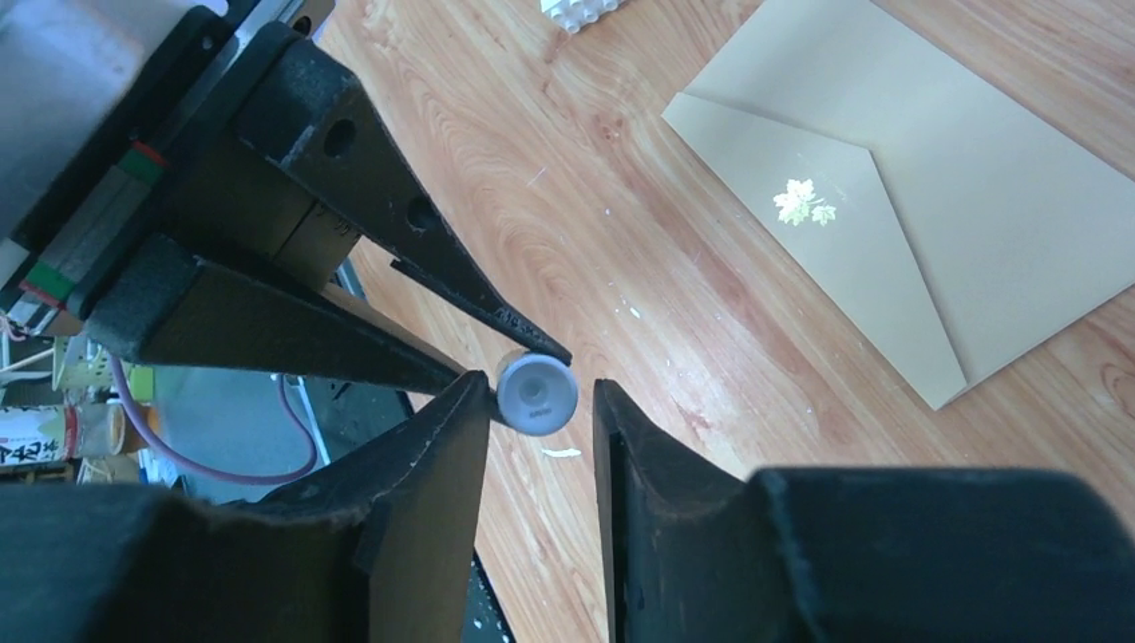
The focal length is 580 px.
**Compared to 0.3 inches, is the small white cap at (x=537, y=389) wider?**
yes

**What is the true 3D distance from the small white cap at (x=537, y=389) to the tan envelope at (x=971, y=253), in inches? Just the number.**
8.7

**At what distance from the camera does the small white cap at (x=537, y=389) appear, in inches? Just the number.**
5.5

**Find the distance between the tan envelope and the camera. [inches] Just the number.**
9.8

